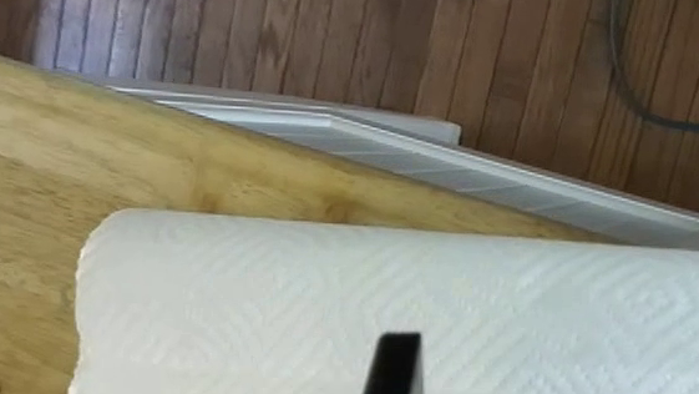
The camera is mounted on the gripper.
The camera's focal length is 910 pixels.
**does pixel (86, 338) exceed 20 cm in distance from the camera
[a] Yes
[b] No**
a

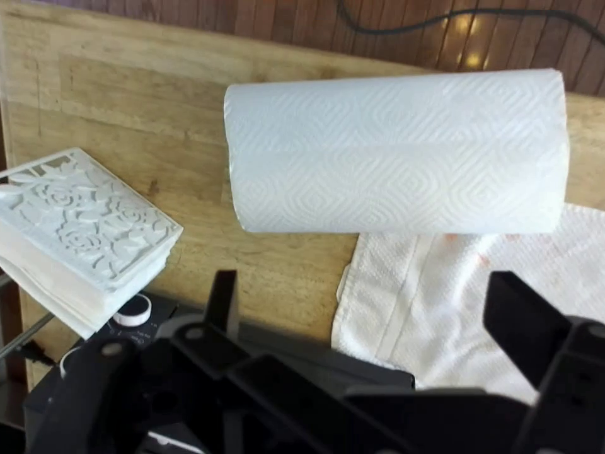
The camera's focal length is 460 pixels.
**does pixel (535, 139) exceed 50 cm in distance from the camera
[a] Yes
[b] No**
b

